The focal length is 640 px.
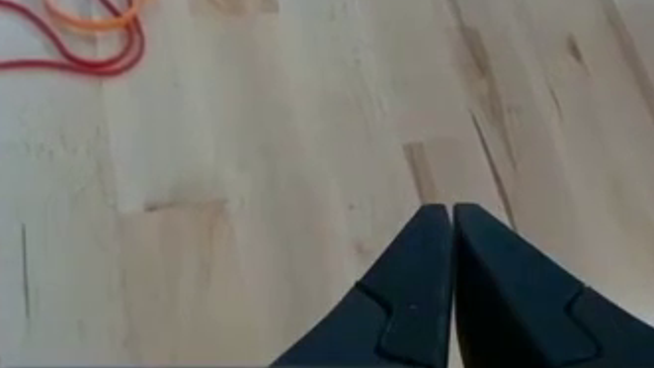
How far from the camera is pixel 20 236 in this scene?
10.28 inches

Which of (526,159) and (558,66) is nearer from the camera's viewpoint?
(526,159)

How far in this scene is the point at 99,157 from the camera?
27.9 centimetres

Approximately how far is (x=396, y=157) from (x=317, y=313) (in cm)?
8.4

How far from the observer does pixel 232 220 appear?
28.2cm

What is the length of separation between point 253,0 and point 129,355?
0.17 metres

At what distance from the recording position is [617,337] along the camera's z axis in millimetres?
62

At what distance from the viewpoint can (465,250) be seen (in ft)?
0.29

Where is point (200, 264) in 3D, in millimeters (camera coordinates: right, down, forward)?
(-50, 32, 272)

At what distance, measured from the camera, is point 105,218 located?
0.27 metres

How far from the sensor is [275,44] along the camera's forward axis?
31.8 centimetres

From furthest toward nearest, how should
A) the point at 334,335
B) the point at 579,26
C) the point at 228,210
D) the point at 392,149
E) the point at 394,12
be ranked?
the point at 579,26, the point at 394,12, the point at 392,149, the point at 228,210, the point at 334,335

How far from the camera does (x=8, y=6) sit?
293 mm

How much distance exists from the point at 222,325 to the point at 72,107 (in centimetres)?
11.1

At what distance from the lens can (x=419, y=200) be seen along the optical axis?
1.003ft

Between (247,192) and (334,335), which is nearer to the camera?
(334,335)

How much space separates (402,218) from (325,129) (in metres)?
0.06

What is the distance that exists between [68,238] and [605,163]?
0.27 meters

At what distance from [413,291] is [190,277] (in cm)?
20.7

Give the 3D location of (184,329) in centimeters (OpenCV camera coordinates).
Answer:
(-5.4, 5.6, 26.3)

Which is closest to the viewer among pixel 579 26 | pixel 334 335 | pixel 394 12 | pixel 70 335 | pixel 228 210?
pixel 334 335

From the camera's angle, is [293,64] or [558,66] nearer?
[293,64]

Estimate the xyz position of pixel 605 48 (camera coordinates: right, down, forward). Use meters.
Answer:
(0.170, -0.082, 0.372)
